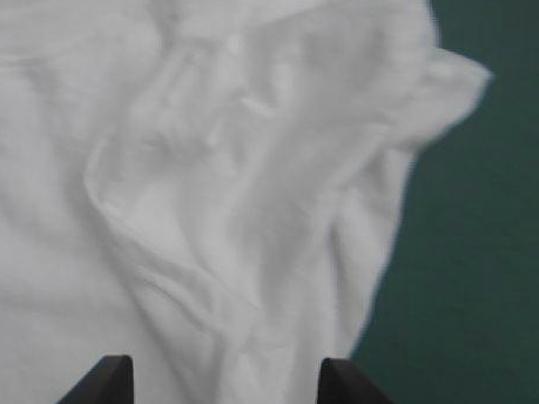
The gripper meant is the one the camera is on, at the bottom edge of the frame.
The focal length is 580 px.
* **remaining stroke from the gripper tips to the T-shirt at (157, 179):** 14.2 cm
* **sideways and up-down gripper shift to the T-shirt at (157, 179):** 2.8 cm left and 1.2 cm up
